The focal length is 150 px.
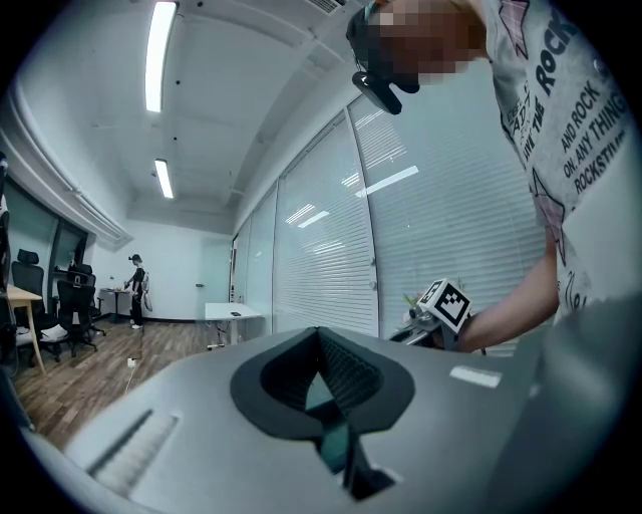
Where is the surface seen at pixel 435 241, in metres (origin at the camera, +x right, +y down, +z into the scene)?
(0.425, -0.050, 0.474)

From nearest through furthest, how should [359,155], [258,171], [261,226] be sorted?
[359,155]
[261,226]
[258,171]

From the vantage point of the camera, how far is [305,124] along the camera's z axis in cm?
140.4

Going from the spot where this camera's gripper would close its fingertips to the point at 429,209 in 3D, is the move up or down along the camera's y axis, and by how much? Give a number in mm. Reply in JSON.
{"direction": "up", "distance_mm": 231}

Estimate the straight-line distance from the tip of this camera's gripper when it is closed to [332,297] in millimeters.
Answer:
737

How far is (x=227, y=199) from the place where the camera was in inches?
152.95

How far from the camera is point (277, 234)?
152.3 centimetres

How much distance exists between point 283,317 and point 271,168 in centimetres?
206.8

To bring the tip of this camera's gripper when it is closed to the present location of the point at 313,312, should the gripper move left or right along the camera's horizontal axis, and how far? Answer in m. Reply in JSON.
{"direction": "left", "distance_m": 0.048}

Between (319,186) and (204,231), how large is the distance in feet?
13.784

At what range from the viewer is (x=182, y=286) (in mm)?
3106

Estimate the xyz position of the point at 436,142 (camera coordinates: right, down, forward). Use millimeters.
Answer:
(506, -490, 463)

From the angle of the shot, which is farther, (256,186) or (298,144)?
(256,186)

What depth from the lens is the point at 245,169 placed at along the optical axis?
290.1 cm

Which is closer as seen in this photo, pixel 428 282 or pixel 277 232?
pixel 428 282

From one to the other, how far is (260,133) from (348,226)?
2.641m

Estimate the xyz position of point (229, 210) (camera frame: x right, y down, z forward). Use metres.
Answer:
(-2.826, -1.402, 4.215)

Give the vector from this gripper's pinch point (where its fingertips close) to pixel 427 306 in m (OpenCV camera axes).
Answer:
(0.155, 0.025, 0.084)

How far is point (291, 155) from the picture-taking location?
1.526 meters

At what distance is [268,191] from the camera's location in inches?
77.66

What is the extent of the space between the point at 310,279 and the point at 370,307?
0.470 meters

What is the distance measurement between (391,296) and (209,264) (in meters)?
4.563

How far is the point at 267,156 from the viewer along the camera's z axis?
2.422m

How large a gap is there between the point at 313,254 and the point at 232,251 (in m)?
4.008

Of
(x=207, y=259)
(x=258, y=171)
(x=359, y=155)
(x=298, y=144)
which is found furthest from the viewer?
(x=207, y=259)

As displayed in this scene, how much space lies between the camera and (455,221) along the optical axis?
0.423 m

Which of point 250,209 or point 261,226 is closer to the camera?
point 261,226
